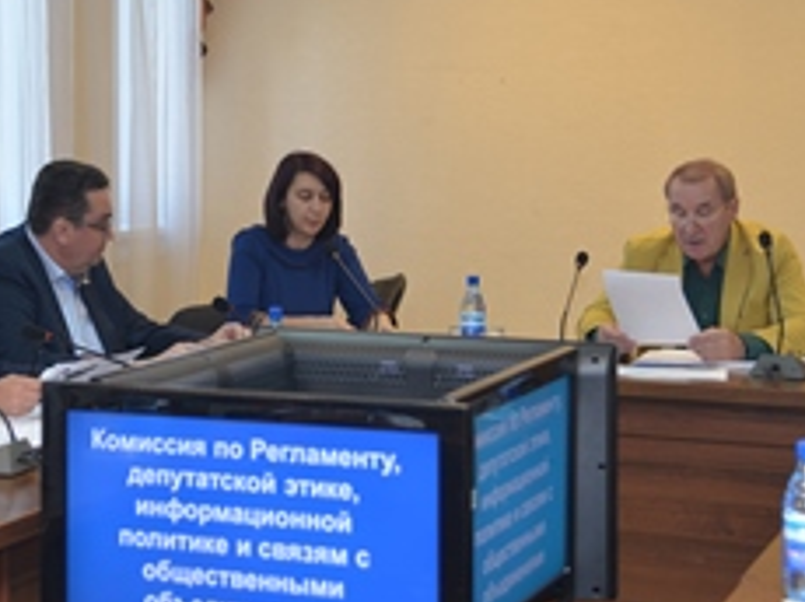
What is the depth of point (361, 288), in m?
5.346
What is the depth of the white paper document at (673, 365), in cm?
500.0
